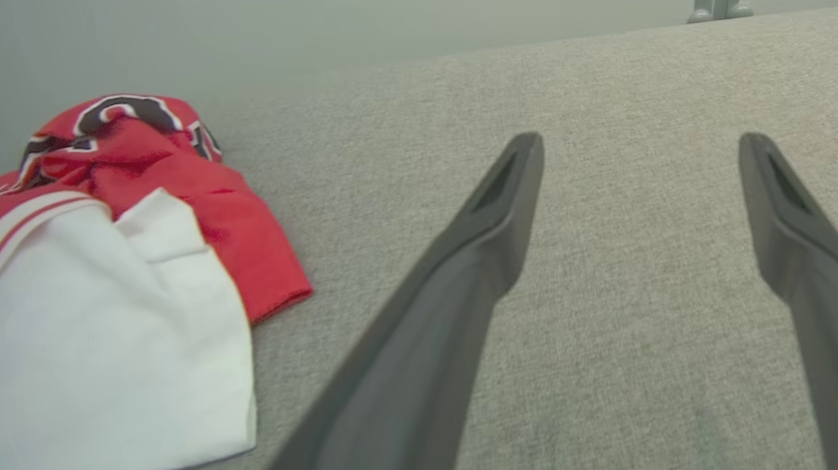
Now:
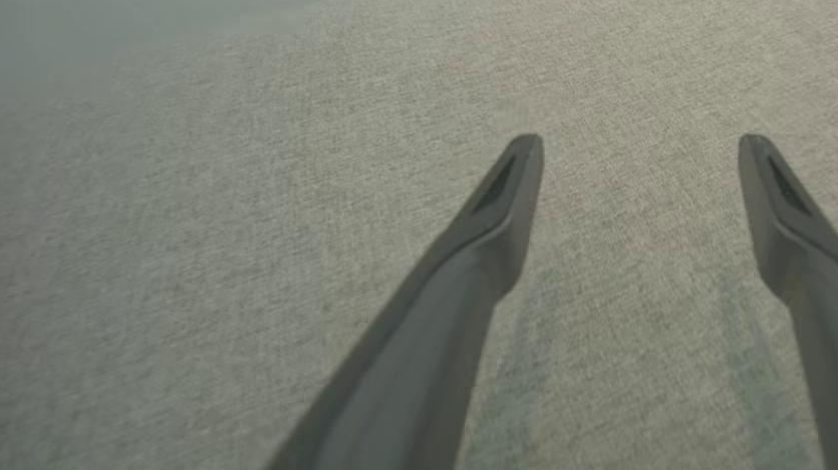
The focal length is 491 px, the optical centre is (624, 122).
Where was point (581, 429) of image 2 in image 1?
[675, 341]
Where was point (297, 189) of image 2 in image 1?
hidden
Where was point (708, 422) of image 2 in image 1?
[753, 352]
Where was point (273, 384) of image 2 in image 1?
hidden
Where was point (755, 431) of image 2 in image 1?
[782, 362]
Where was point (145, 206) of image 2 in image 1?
[402, 178]
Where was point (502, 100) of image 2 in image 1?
[630, 140]
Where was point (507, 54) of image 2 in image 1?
[633, 107]
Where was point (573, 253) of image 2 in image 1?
[675, 244]
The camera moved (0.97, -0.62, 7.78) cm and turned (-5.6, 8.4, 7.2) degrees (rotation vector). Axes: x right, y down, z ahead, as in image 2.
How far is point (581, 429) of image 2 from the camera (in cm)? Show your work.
Match in image 1: (675, 341)
Lens distortion: small
Without the rotation = (675, 341) rotated by (5.6, -8.4, -7.2) degrees = (625, 281)
Parallax in y = 281 - 429 = -148 px
Pixels from centre = 281 - 122 = 159 px
Depth = (focal length * move down - pixels from centre * move ahead) / parallax = (491 * (-0.62) - 159 * 7.78) / (-148) = (-304.42 - 1237.02) / (-148) = -1541.44 / (-148) = 10.4 cm
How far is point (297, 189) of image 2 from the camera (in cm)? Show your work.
Match in image 1: hidden, so can't triangulate
Depth ≈ 15.2 cm
